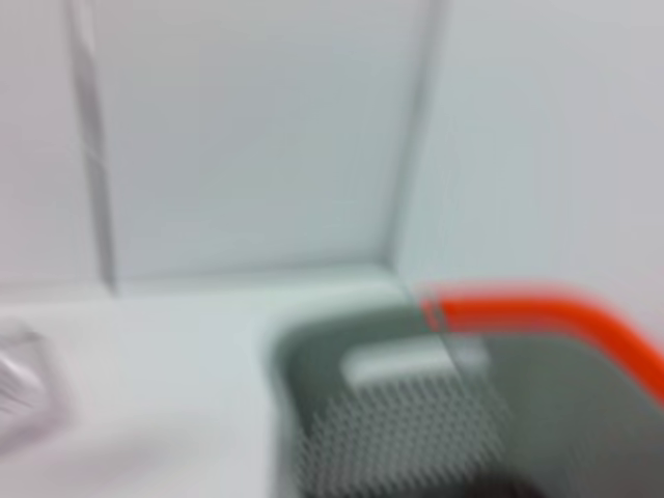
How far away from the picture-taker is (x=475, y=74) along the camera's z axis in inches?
24.71

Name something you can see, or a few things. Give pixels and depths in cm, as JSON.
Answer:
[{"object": "blurred bin", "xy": [394, 425], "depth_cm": 45.4}]

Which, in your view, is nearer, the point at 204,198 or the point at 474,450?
the point at 474,450

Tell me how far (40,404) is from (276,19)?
0.397 metres

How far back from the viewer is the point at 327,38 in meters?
0.592

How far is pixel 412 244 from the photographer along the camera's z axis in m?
0.770

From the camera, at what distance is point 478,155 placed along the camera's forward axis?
641 millimetres

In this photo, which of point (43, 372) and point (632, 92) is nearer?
point (632, 92)

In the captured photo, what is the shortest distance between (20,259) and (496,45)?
50.2 centimetres

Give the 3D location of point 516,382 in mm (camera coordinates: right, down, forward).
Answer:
(132, 96, 467)

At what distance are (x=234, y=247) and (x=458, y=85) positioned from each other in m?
0.292

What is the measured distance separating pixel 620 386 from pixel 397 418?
0.154 meters

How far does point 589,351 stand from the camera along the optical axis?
44.5cm

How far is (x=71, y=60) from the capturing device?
1.733ft

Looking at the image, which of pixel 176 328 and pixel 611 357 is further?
pixel 176 328

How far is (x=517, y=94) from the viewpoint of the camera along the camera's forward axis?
0.584 metres

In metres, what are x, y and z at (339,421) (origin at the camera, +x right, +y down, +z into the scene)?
(0.001, 0.116, 0.430)

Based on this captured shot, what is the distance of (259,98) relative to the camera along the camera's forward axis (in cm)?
60.2
